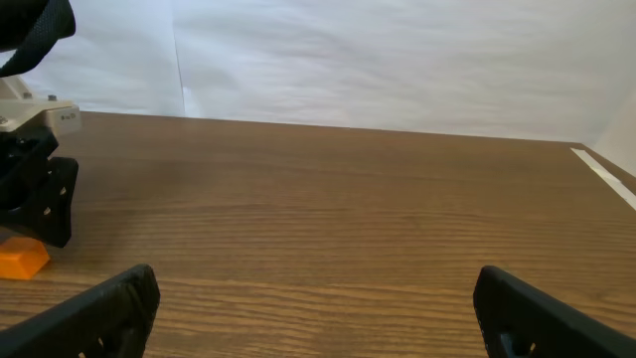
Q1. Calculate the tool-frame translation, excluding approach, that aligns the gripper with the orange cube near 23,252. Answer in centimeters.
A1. To line the gripper up with the orange cube near 23,252 in its own frame, it should move 26.4 centimeters left and 11.7 centimeters down.

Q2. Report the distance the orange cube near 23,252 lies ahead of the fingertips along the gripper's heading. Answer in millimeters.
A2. Looks like 145 millimeters.

